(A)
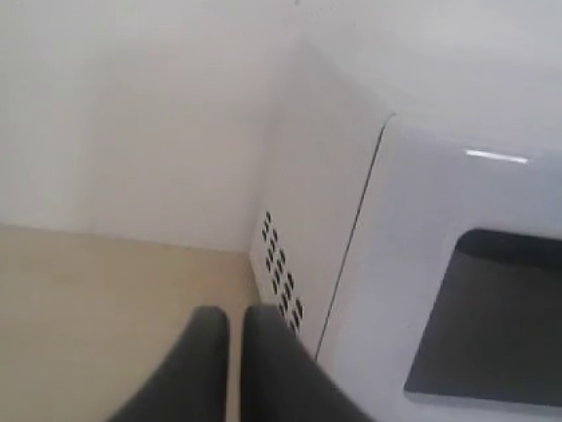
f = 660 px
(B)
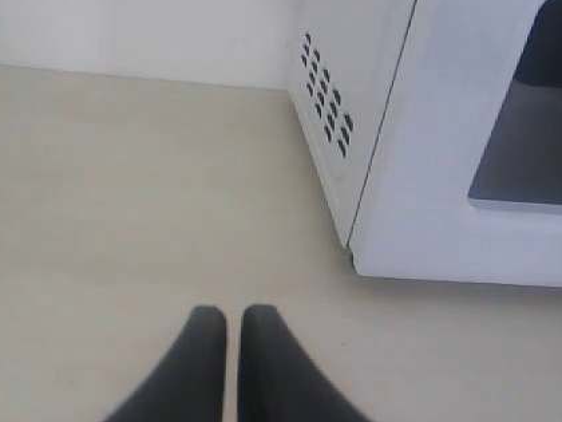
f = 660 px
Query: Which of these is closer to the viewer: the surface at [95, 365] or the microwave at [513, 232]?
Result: surface at [95, 365]
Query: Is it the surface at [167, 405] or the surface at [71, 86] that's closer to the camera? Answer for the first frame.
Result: surface at [167, 405]
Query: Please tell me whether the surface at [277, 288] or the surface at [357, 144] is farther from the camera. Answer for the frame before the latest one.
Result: surface at [277, 288]
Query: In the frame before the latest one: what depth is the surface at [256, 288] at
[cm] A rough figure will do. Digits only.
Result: 69
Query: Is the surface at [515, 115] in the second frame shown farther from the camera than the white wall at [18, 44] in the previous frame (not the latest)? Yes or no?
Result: No.
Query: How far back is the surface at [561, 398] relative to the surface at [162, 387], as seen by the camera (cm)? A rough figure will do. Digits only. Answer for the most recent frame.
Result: 30
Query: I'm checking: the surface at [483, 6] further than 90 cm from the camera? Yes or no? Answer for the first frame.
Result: No.
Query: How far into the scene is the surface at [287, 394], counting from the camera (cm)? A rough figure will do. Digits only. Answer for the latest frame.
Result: 8
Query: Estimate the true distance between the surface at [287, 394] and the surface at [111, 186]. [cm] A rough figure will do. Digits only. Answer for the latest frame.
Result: 44
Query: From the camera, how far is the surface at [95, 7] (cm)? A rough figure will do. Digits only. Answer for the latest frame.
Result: 63
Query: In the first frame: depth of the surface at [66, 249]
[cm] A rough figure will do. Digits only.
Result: 68
